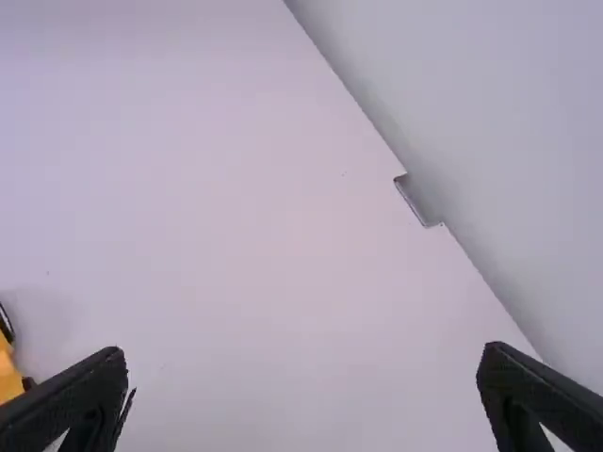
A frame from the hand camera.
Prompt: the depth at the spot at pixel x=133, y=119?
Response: The depth is 30.6 cm.

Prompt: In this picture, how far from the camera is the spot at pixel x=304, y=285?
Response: 29.4 cm from the camera.

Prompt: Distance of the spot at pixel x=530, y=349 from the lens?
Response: The camera is 36.2 cm from the spot at pixel x=530, y=349.

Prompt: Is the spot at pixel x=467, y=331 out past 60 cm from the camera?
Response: No.

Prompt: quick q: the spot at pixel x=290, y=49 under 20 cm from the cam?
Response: No.

